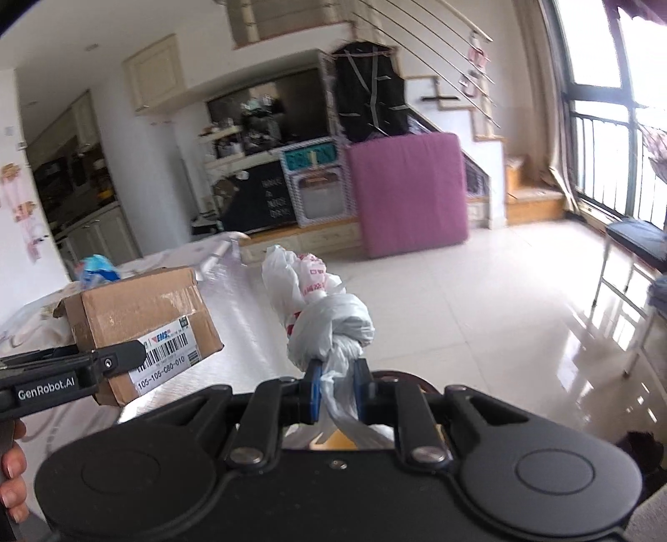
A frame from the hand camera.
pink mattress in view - Yes
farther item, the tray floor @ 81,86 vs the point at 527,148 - Not in frame
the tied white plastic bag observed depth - 13 cm
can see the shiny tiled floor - Yes
